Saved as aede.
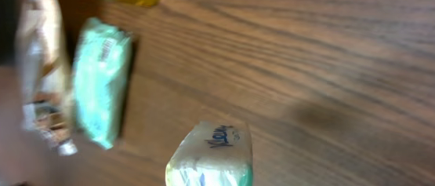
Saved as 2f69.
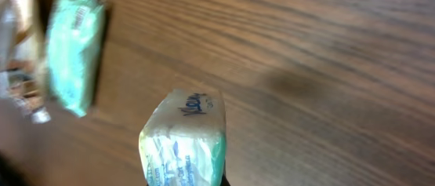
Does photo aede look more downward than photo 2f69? no
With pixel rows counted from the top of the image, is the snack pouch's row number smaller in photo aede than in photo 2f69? no
